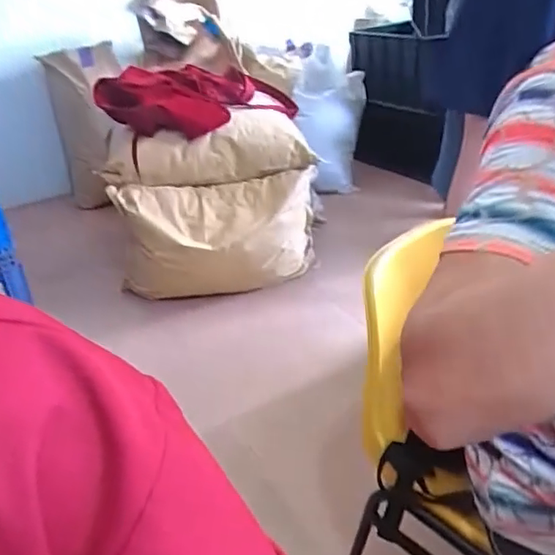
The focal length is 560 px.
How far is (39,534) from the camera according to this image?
17.8 cm

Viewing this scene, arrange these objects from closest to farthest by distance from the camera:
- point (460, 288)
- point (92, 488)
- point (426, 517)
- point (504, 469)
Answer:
1. point (92, 488)
2. point (460, 288)
3. point (504, 469)
4. point (426, 517)

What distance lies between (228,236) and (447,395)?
52.03 inches

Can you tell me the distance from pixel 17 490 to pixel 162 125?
1.588 metres

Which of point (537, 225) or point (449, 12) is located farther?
point (449, 12)

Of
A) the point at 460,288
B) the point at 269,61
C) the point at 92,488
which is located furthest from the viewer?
the point at 269,61

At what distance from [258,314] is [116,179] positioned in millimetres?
638

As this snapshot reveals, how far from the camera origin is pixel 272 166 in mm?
1709

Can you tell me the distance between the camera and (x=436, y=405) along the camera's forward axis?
36.6 cm

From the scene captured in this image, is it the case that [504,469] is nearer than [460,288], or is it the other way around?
[460,288]

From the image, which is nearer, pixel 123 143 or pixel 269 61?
pixel 123 143

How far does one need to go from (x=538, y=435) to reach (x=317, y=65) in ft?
6.965

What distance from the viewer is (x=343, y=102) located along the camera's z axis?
241.6 cm

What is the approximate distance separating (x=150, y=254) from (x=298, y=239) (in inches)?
17.45

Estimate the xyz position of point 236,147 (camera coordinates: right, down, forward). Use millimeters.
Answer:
(-126, -395, 1689)

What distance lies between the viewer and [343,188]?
2257 mm

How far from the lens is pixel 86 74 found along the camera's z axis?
82.64 inches

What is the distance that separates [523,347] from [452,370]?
1.80 inches

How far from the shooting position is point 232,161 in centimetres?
168.1

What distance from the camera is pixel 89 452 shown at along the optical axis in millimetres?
199

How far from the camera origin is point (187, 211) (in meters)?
1.641

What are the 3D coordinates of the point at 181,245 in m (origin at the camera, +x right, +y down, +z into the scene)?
(-0.271, -0.090, 1.575)

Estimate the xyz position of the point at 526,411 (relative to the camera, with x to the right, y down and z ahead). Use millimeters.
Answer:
(155, 84, 347)
